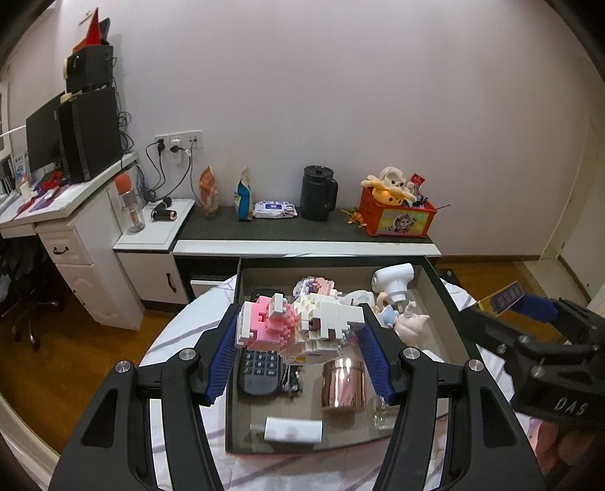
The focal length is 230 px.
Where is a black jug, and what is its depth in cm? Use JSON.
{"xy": [320, 190], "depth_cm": 95.3}
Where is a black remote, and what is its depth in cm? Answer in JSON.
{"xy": [259, 377], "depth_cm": 21.2}
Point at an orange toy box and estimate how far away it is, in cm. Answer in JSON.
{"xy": [383, 219], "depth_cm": 96.2}
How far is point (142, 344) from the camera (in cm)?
89.5
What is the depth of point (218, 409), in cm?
19.3
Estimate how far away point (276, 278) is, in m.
0.32
